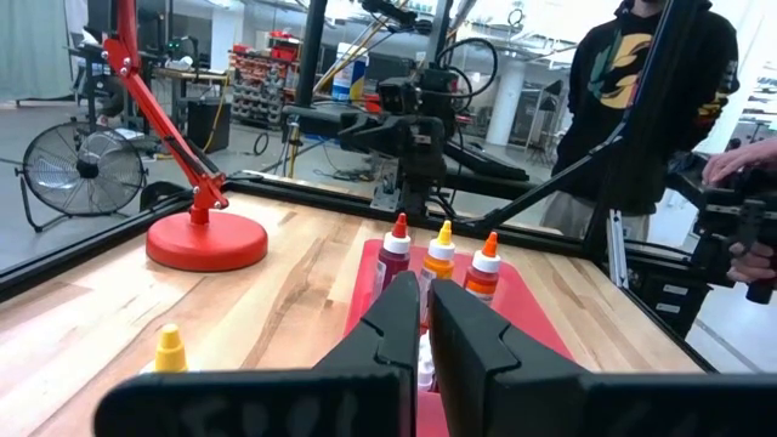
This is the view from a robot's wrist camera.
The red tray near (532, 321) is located 419 millimeters from the end effector's fingertips.
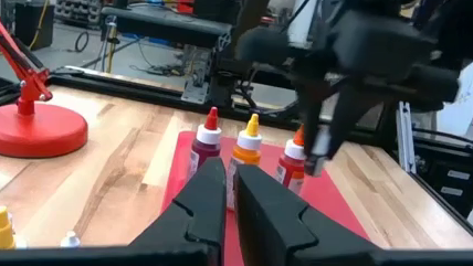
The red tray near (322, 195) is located 398 millimeters from the end effector's fingertips.
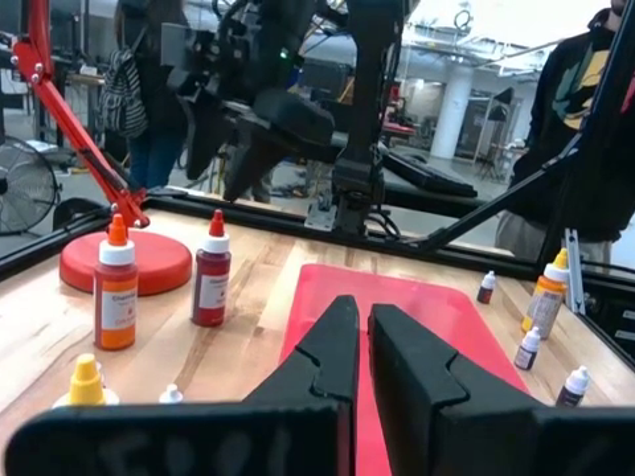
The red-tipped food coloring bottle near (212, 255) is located 338 millimeters from the end effector's fingertips.
